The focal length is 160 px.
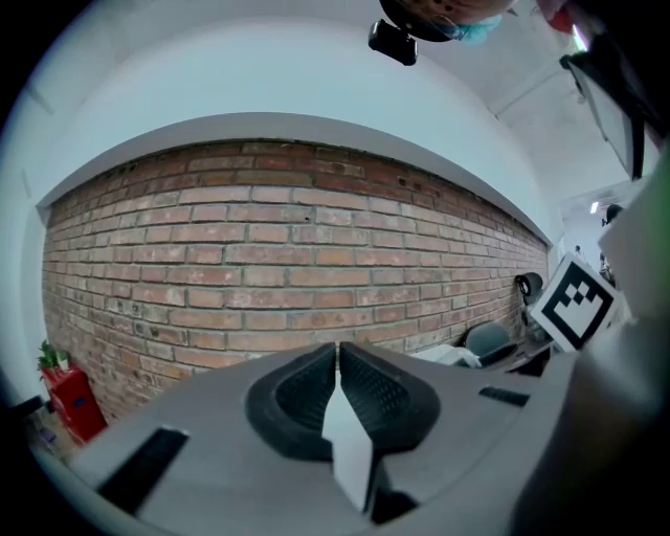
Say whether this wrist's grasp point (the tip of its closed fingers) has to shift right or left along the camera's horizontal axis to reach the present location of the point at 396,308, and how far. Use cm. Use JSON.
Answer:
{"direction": "right", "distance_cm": 18.5}

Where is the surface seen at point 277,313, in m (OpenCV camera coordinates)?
(-0.147, 0.120, 0.388)

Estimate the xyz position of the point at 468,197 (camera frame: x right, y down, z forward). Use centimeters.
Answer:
(67.7, -35.4, 62.0)

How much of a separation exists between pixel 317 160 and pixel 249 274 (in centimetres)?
39.9

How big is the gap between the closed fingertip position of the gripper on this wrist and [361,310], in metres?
0.346

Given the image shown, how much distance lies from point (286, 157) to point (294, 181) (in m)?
0.094

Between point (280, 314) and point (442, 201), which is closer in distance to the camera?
point (280, 314)

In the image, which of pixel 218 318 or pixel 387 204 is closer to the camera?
pixel 218 318

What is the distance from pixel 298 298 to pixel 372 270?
22.4 cm

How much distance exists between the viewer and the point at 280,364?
6.9cm

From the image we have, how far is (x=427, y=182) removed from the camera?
21.58 inches

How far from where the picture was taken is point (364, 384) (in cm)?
7.5

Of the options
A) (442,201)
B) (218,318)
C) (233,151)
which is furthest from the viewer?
(442,201)

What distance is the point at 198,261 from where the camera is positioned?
0.346 meters

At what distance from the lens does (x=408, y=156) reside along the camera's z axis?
438mm

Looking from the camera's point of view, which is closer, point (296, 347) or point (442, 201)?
point (296, 347)

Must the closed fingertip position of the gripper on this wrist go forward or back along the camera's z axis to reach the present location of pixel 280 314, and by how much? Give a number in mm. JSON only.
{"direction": "forward", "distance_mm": 279}

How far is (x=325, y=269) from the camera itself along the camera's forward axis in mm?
426

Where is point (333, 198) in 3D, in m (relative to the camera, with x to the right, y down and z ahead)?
(-0.004, -0.205, 0.447)

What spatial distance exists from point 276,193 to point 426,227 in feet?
1.703

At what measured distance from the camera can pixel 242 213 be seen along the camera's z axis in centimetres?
38.4

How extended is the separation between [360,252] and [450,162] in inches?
18.47

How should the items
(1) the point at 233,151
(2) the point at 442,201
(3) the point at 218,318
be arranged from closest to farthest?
1. (3) the point at 218,318
2. (1) the point at 233,151
3. (2) the point at 442,201

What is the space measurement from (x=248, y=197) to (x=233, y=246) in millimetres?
145

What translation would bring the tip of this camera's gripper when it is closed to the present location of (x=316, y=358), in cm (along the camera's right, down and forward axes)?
(-1.8, -0.2, -2.8)

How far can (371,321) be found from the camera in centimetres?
44.6

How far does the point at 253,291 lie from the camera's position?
37.8 centimetres
